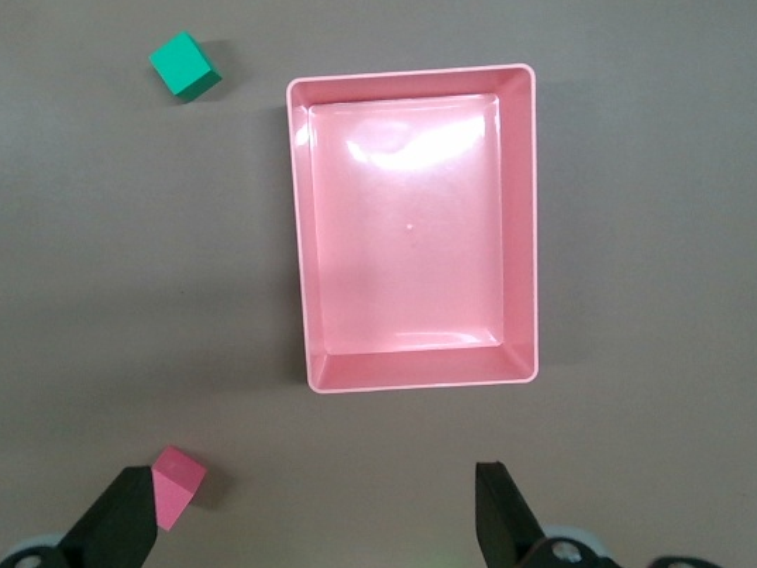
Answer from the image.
If the robot must leave behind whichever item appears nearer the bottom of the photo, which of the pink cube near (176, 474) or the green cube near (181, 62) does it take? -> the green cube
After mirroring the image left-to-right, which would appear higher, the pink cube near (176, 474) or the green cube near (181, 62)? -> the green cube
